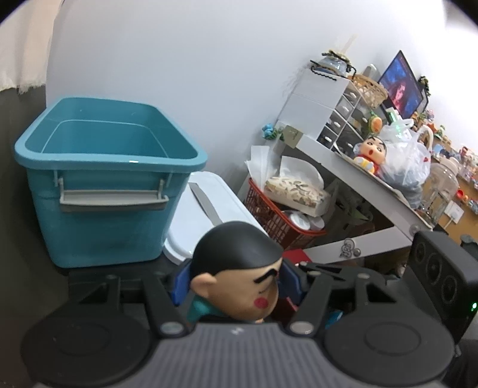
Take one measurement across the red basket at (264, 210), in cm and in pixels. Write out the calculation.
Physical size ≈ 19.4 cm
Edges: (245, 198), (309, 243)
Apparent size = √((309 - 245)² + (243 - 198)²) = 78 px
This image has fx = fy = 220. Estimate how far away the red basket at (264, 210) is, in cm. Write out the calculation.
Distance from the camera = focal length × physical size / apparent size = 220 × 19.4 / 78 = 54.7 cm
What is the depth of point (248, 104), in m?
0.521
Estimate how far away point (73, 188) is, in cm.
14.4
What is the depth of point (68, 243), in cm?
17.9
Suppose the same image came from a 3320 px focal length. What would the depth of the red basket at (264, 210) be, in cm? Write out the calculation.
Distance from the camera = focal length × physical size / apparent size = 3320 × 19.4 / 78 = 825.7 cm
